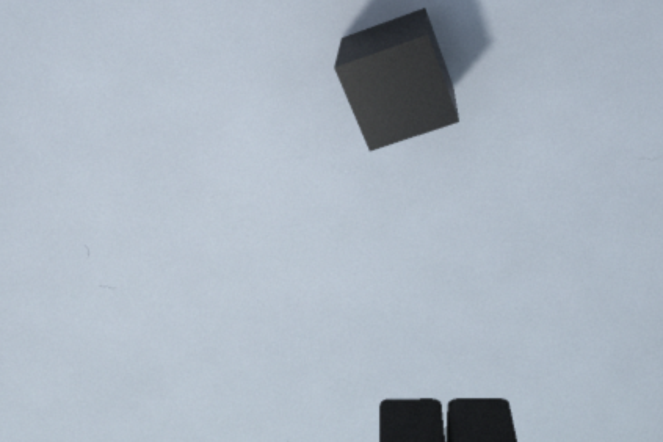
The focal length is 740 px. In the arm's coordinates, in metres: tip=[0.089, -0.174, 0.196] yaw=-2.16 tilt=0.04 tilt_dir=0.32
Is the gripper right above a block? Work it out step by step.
Block: pixel (397, 80)
Where the gripper would land: (422, 99)
Error right in the picture ≈ -0.009 m
Error up in the picture ≈ 0.007 m
Picture right, in the arm's axes = (cos(yaw), sin(yaw)) = (cos(-2.16), sin(-2.16)) = (-0.556, -0.831)
Picture up, in the arm's axes = (-sin(yaw), cos(yaw)) = (0.831, -0.556)
Move = error right * picture right + error up * picture up = -0.009 * (-0.556, -0.831) + 0.007 * (0.831, -0.556) = (0.011, 0.004) m
Target = tip + move = (0.089, -0.174) + (0.011, 0.004) = (0.100, -0.170) m
Distance to move = sqrt(0.011^2 + 0.004^2) = 0.012 m
Lined up (within 0.02 m)? 0.012 < 0.02, so yes
